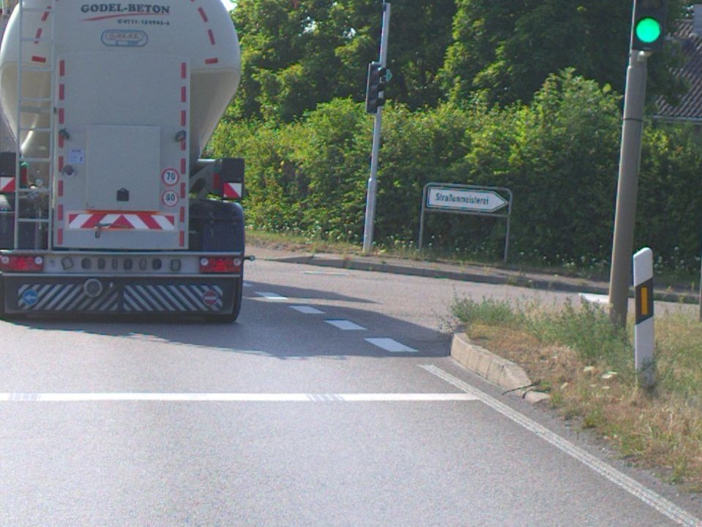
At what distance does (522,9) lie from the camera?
157 ft

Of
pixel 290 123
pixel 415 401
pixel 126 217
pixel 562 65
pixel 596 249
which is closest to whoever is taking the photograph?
pixel 415 401

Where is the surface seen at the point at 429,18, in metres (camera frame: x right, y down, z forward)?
(1.63, -5.05, 51.97)

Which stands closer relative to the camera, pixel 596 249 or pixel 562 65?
pixel 596 249

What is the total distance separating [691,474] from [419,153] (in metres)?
32.1

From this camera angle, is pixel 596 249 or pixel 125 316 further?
pixel 596 249

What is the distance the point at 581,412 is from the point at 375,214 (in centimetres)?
2979

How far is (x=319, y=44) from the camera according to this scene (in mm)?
55476

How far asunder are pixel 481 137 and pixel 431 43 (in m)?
7.16

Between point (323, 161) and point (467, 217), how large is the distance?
404cm

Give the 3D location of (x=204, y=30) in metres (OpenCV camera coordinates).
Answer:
(-1.45, -2.30, 24.78)

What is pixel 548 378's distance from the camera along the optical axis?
17.7 metres

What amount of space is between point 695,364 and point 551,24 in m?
28.4

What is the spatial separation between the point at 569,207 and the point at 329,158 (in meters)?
5.94

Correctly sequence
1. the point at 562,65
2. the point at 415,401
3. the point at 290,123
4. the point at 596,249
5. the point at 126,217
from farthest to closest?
the point at 290,123 > the point at 562,65 > the point at 596,249 > the point at 126,217 > the point at 415,401

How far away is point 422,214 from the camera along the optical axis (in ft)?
148

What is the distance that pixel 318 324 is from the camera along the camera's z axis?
25004 millimetres

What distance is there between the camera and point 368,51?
51.8m

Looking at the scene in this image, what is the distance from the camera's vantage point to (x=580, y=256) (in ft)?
142

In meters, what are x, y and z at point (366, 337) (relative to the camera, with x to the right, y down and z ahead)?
(0.14, 0.68, 23.26)

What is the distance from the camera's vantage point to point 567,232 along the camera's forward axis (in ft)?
142

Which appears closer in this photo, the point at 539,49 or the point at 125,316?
the point at 125,316

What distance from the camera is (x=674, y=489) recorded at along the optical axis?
1254 cm
